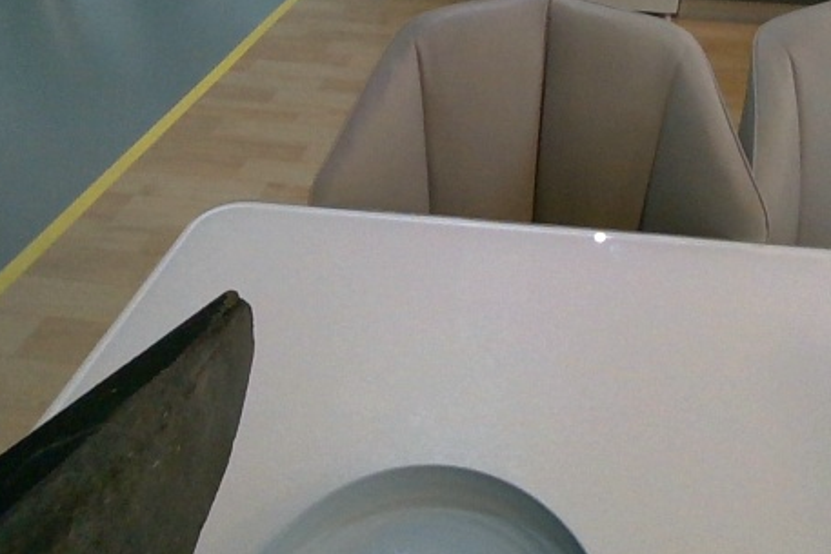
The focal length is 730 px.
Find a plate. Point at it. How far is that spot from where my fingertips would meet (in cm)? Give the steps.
Where the fingertips would meet: at (544, 325), depth ≈ 10.2 cm
Plate: at (379, 525), depth ≈ 44.0 cm
Ahead = object depth − fingertip depth = 44.0 − 10.2 = 33.8 cm
Right of the fingertips ≈ -7.1 cm
Down from the fingertips ≈ 19.4 cm
Straight-line distance = √(ahead² + right² + down²) = √(33.8² + (-7.1)² + 19.4²) = 39.6 cm
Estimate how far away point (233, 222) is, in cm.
73.4
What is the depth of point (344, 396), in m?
0.541
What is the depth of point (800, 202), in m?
0.826
